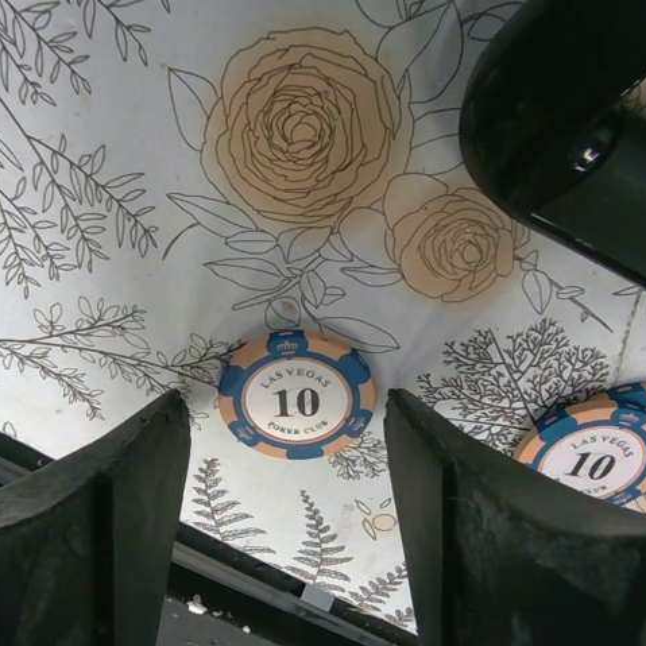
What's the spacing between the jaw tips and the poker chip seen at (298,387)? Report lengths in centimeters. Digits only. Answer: 0.6
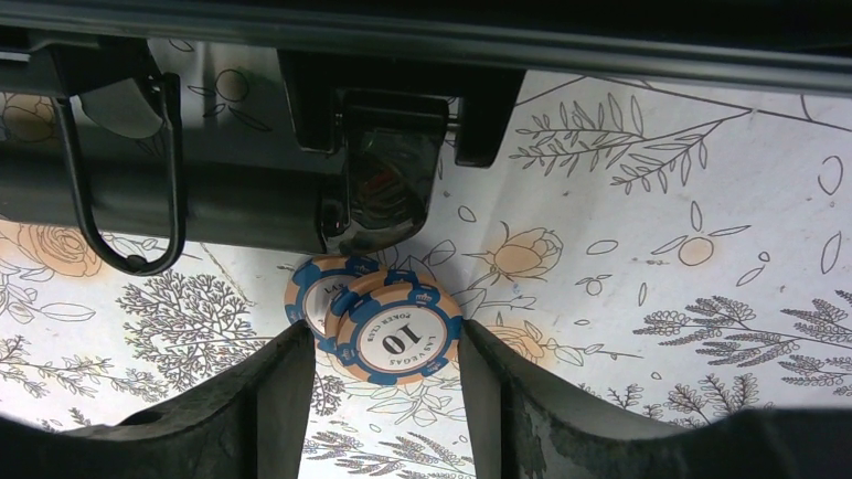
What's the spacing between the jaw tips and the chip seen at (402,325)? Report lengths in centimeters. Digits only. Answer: 1.7
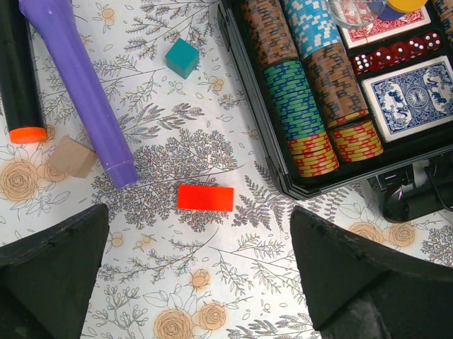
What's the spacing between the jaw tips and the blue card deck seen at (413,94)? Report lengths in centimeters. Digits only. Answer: 27.7
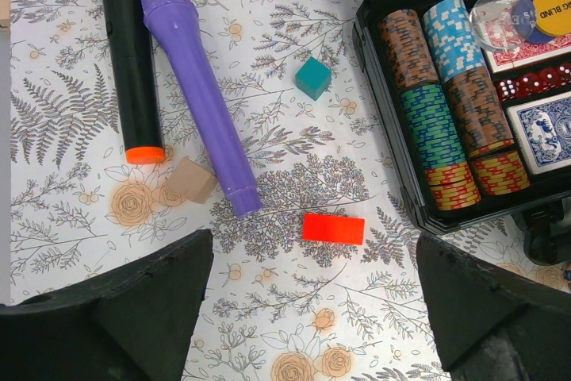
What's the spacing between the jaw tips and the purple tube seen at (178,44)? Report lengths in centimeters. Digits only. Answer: 25.1
